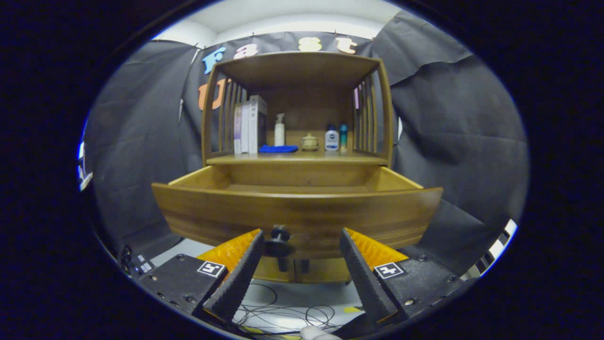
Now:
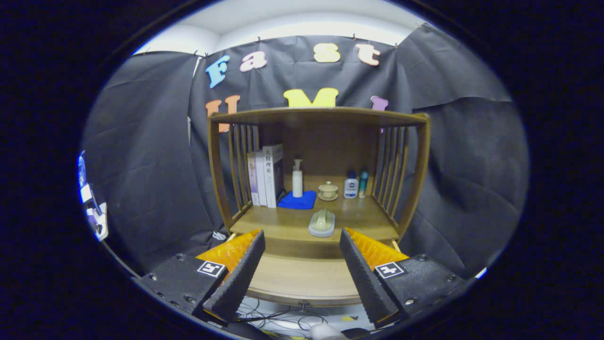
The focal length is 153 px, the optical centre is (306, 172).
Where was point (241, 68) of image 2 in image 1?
[235, 57]
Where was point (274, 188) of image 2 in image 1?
[257, 135]
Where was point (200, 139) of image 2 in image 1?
[190, 118]
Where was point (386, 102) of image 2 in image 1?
hidden
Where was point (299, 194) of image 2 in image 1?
[281, 144]
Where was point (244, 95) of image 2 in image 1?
hidden
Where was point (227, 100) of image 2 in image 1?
[220, 82]
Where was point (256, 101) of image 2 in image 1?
hidden
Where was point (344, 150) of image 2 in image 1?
[322, 107]
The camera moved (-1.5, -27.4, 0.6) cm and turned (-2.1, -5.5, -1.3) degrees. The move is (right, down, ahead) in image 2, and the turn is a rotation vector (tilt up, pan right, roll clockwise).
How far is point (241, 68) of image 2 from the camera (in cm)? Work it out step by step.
In image 1: (235, 57)
Lens distortion: too large to triangulate
Depth ≈ 83.9 cm
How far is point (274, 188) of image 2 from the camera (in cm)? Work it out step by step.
In image 1: (257, 135)
Lens distortion: too large to triangulate
Depth ≈ 55.8 cm
